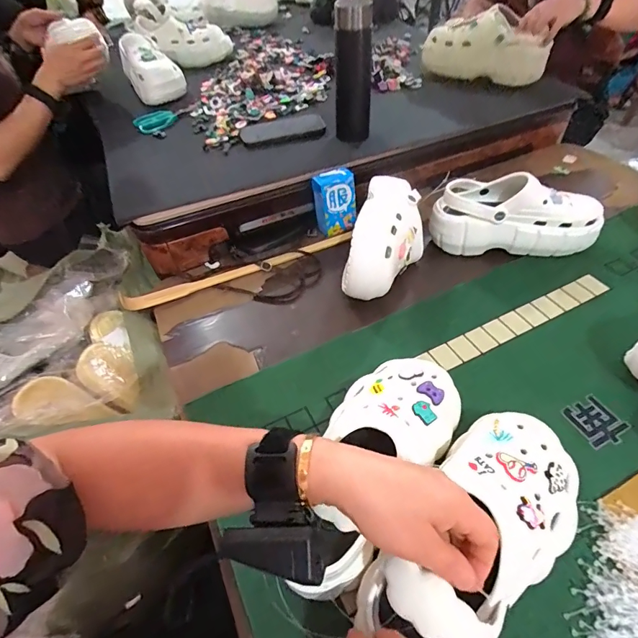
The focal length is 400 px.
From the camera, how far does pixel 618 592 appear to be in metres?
0.349

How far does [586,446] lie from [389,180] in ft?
1.585

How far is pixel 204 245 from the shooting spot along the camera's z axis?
0.710m

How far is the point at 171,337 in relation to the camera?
0.622 m

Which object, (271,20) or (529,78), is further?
(271,20)

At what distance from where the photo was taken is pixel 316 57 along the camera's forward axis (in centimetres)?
106.5

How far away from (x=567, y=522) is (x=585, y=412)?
0.166 m

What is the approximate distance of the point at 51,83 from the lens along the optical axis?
32.24 inches

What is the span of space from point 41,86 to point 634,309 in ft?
3.720

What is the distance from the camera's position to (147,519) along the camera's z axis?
0.306 m

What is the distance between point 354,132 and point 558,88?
48.2cm

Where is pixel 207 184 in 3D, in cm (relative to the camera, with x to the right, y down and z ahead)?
(-21.2, -25.5, 76.4)

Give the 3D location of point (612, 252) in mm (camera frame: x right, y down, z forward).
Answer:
(475, -108, 650)

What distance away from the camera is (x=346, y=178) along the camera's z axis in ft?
2.263

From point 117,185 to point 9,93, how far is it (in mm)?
449

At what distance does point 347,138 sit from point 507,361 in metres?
0.498

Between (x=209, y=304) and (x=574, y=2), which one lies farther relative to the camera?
(x=574, y=2)

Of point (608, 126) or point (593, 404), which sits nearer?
point (593, 404)

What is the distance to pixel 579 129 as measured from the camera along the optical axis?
119.7 cm

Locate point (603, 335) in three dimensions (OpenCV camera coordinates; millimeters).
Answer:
(384, 23, 541)

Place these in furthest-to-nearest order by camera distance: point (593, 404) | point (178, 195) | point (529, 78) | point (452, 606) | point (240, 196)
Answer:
point (529, 78), point (178, 195), point (240, 196), point (593, 404), point (452, 606)

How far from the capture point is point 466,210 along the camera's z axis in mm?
633

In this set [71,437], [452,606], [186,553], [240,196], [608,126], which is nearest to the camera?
[452,606]
